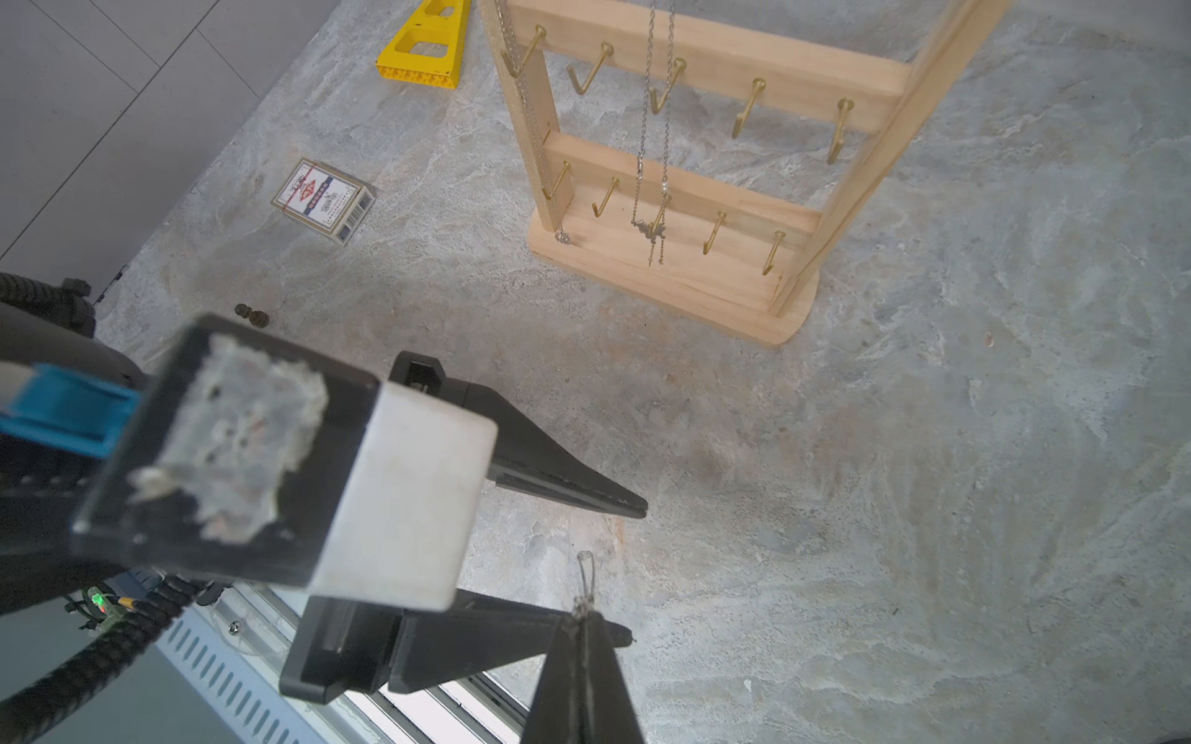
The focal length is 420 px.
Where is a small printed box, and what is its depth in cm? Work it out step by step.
Position in the image: (320, 197)
Edge pixels: (309, 225), (339, 172)
Size in the image = sqrt((339 - 309)^2 + (225 - 172)^2) = 61 px
True size ≈ 6.2 cm
Depth = focal length * true size / size in the image = 420 * 6.2 / 61 = 42.7 cm
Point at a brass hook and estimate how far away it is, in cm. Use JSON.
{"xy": [758, 84], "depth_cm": 19.9}
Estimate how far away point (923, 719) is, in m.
0.278
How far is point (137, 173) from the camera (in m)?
0.506
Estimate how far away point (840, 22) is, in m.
0.419
